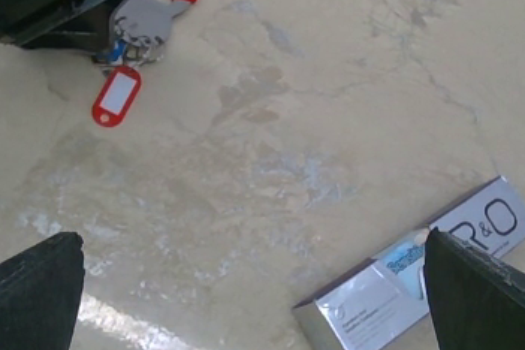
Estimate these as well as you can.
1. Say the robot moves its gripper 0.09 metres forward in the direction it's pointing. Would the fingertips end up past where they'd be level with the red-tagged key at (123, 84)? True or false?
false
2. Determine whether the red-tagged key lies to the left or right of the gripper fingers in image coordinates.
left
